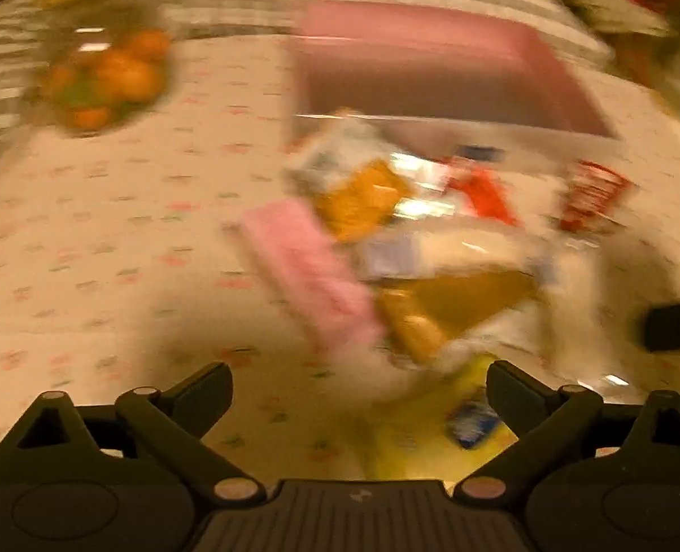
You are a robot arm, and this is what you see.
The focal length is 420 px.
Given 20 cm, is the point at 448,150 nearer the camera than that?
No.
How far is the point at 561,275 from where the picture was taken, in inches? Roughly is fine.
Estimated at 9 in.
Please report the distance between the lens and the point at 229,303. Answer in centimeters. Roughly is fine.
It's about 23 cm away.
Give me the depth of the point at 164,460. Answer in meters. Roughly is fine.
The camera is 0.07 m from the point at 164,460.
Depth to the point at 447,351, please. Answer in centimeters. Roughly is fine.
Depth: 22 cm.
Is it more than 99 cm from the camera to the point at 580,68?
No.
